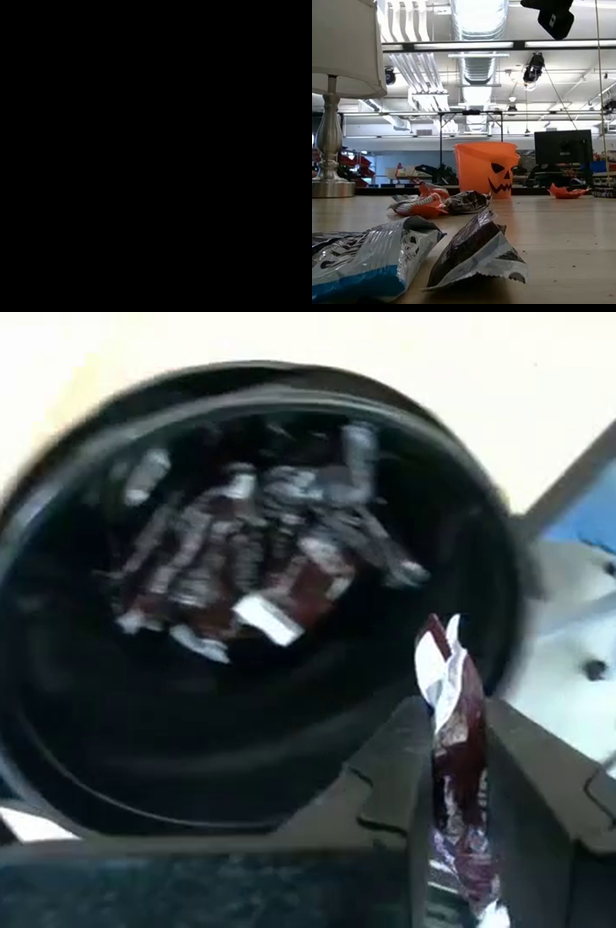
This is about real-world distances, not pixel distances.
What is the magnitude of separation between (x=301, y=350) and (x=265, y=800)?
0.17 m

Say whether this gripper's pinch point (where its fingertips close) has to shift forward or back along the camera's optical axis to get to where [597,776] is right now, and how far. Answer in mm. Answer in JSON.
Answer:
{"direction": "back", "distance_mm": 40}

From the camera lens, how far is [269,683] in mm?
218

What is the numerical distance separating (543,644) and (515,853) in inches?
59.61

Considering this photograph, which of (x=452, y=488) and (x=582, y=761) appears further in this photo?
(x=452, y=488)

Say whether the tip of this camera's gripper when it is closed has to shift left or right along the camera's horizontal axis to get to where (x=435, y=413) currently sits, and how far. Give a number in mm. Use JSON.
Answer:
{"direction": "right", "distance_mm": 26}

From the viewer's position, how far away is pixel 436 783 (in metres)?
0.10

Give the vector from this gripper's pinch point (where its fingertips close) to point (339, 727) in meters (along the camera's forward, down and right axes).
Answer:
(0.101, 0.020, -0.017)

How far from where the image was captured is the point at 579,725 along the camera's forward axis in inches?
66.36

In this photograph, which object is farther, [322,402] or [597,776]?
[322,402]

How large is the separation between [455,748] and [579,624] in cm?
146.9

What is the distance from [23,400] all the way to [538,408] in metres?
0.21

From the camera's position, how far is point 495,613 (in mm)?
168

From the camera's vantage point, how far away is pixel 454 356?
0.23 meters

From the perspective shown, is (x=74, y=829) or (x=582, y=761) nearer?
(x=582, y=761)

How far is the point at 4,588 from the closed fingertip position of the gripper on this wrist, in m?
0.10

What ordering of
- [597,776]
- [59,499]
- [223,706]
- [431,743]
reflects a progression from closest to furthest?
[597,776] < [431,743] < [59,499] < [223,706]

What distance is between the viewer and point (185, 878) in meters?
0.04

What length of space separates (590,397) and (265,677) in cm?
20.0

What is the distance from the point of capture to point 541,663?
58.91 inches

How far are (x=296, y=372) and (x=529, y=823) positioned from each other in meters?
0.11

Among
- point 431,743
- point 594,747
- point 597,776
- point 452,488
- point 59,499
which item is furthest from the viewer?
point 594,747

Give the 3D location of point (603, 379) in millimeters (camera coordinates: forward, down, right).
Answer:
(243, -115, 139)

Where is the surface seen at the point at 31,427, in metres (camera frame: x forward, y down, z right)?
(0.215, -0.068, -0.096)

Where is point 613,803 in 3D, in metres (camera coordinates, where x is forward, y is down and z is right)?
(0.060, 0.022, 0.036)

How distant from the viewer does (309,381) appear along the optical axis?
0.415 feet

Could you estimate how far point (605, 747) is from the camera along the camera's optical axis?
1784 mm
